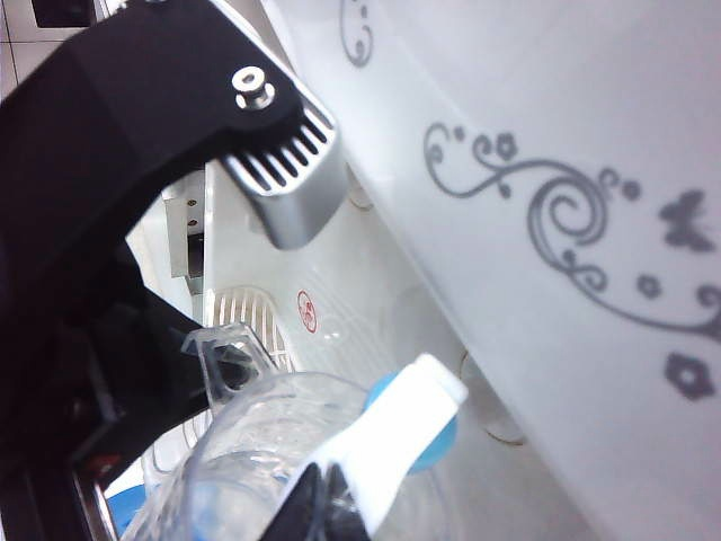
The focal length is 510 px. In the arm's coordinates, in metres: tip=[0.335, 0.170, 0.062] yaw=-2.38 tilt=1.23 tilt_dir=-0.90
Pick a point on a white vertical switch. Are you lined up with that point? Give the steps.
White vertical switch: at (389, 433)
Going straight down, the gripper lands at: (319, 468)
Gap right in the picture ≈ 0.013 m
Gap up in the picture ≈ 0.008 m
Picture right, in the arm's axes = (cos(yaw), sin(yaw)) = (cos(-2.38), sin(-2.38)) = (-0.724, -0.690)
Picture up, in the arm's axes = (-sin(yaw), cos(yaw)) = (0.690, -0.724)
Move = gap right * picture right + gap up * picture up = 0.013 * (-0.724, -0.690) + 0.008 * (0.690, -0.724) = (-0.004, -0.015) m
Goal = tip + move = (0.335, 0.170) + (-0.004, -0.015) = (0.331, 0.155) m
Distance to move = sqrt((-0.004)^2 + (-0.015)^2) = 0.016 m
Lined up (within 0.02 m)? 0.016 < 0.02, so yes
